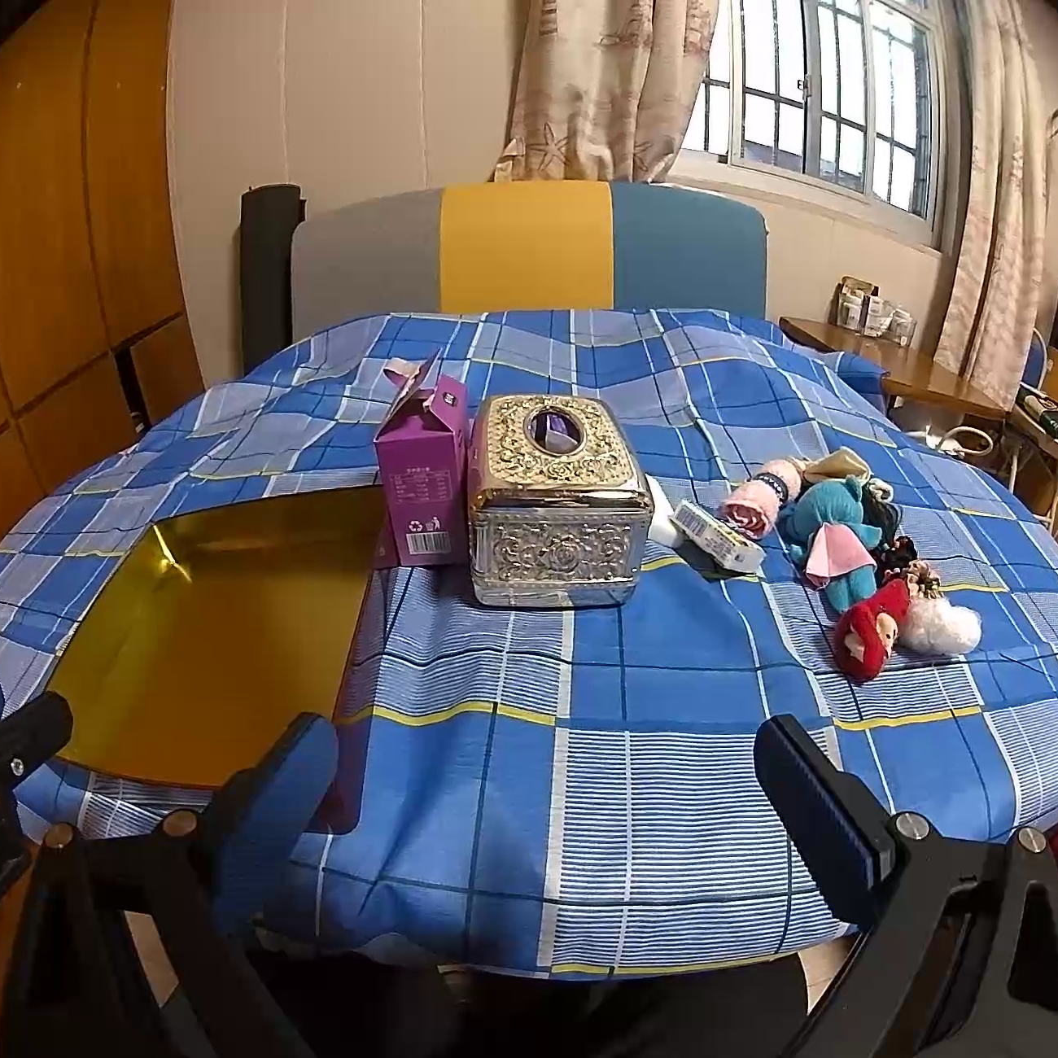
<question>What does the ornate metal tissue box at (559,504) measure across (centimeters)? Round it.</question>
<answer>Around 12 centimeters across.</answer>
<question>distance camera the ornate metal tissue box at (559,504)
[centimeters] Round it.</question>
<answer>Looks like 31 centimeters.</answer>
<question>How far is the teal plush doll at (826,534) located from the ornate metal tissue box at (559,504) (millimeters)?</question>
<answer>Roughly 260 millimeters.</answer>
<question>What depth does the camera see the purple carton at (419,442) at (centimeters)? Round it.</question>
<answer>It's 34 centimeters away.</answer>
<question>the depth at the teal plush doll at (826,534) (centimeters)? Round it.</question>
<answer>The depth is 40 centimeters.</answer>
